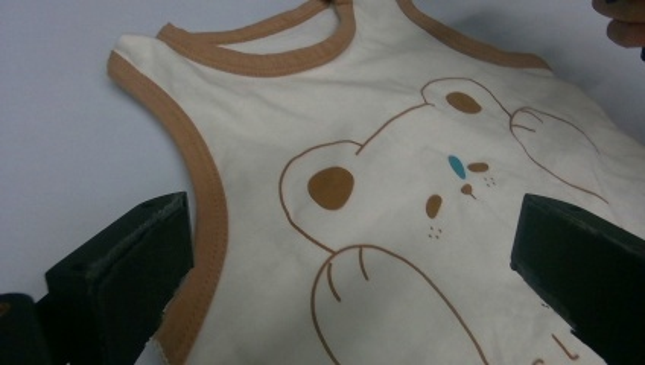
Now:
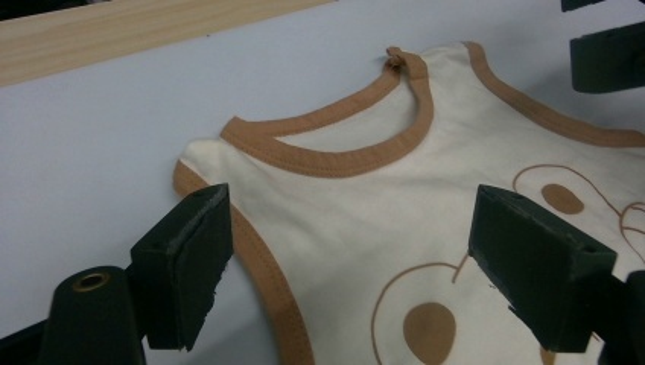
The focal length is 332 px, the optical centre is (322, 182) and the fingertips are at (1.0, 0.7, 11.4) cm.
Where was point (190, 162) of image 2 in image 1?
[123, 53]
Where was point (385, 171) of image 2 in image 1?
[307, 74]
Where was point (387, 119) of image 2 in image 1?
[312, 35]
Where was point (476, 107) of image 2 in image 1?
[396, 32]
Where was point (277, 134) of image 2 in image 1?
[210, 42]
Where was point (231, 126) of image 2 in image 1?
[166, 31]
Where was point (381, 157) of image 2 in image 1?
[302, 61]
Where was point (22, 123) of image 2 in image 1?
out of view
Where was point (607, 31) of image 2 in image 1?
out of view
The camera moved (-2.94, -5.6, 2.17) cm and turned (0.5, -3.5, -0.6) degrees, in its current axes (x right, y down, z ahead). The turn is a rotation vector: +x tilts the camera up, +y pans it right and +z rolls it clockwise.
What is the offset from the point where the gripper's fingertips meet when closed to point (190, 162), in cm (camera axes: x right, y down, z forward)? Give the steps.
Same point in image 1: (123, 53)
Lens distortion: small
Without the rotation = (123, 53) rotated by (-0.5, 3.5, 0.6) degrees = (151, 59)
Shift in y = 59 - 162 = -103 px
Pixels from centre = 59 - 182 = -123 px
Depth = (focal length * move down - pixels from centre * move ahead) / shift = (332 * (-5.6) - (-123) * 2.17) / (-103) = (-1859.2 - (-266.91)) / (-103) = -1592.29 / (-103) = 15.5 cm
Right of the camera = (x - centre x) * depth / focal length = (190 - 322) * 15.5 / 332 = -6.2 cm
Down from the camera = (y - centre y) * depth / focal length = (162 - 182) * 15.5 / 332 = -0.9 cm
Offset = (right, down, depth) - fingertips = (-6.2, -0.9, 15.5) - (1.0, 0.7, 11.4) = (-7.2, -1.6, 4.1) cm
Is that point where the fingertips would close? no
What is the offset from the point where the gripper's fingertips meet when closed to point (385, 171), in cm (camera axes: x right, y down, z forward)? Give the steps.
Same point in image 1: (307, 74)
Lens distortion: small
Without the rotation = (307, 74) rotated by (-0.5, 3.5, 0.6) degrees = (328, 77)
Shift in y = 77 - 171 = -94 px
Pixels from centre = 77 - 182 = -105 px
Depth = (focal length * move down - pixels from centre * move ahead) / shift = (332 * (-5.6) - (-105) * 2.17) / (-94) = (-1859.2 - (-227.85)) / (-94) = -1631.35 / (-94) = 17.4 cm
Right of the camera = (x - centre x) * depth / focal length = (385 - 322) * 17.4 / 332 = 3.3 cm
Down from the camera = (y - centre y) * depth / focal length = (171 - 182) * 17.4 / 332 = -0.6 cm
Offset = (right, down, depth) - fingertips = (3.3, -0.6, 17.4) - (1.0, 0.7, 11.4) = (2.3, -1.3, 6.0) cm
Is that point where the fingertips would close? no
